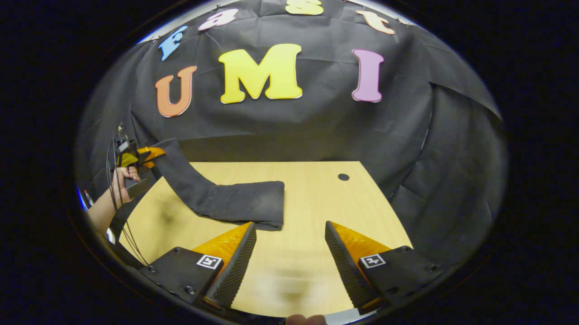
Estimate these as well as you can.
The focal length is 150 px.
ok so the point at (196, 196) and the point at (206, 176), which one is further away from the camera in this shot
The point at (206, 176)
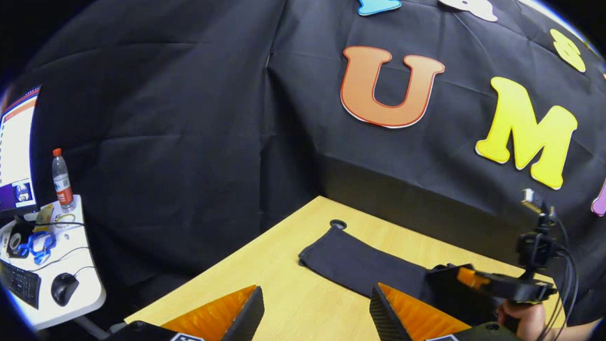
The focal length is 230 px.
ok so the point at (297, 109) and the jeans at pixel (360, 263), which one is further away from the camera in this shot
The point at (297, 109)
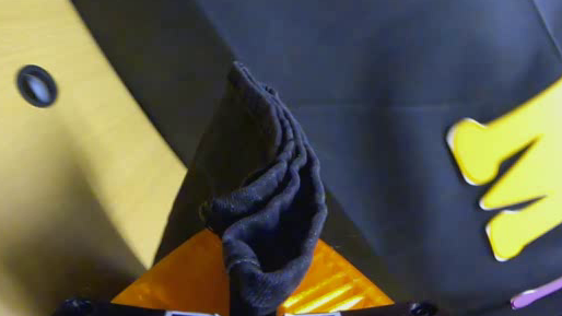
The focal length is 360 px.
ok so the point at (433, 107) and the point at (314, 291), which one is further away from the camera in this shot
The point at (433, 107)
